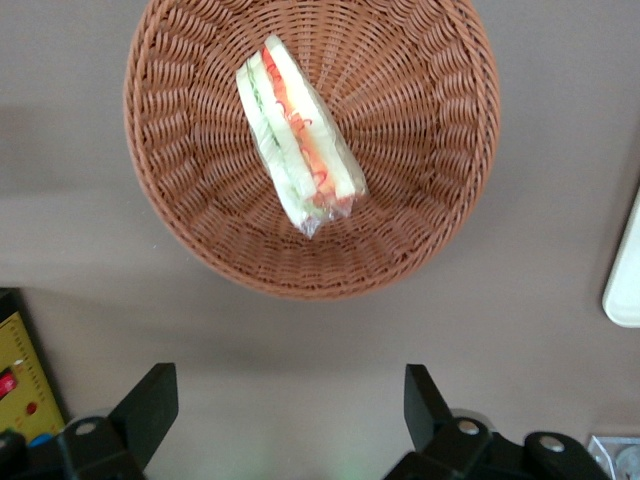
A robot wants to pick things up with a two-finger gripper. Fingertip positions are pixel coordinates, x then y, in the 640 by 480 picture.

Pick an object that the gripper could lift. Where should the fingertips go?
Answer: [[268, 208], [364, 135]]

